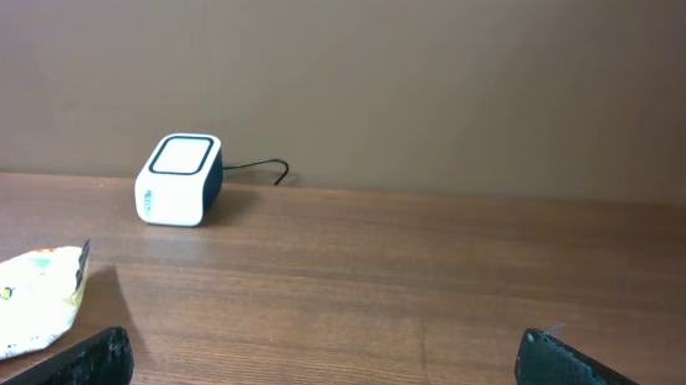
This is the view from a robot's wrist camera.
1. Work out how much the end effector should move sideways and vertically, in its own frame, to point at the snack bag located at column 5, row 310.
Shift 25.0 cm to the left and 13.6 cm down.
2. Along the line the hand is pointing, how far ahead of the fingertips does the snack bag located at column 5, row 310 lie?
17.2 cm forward.
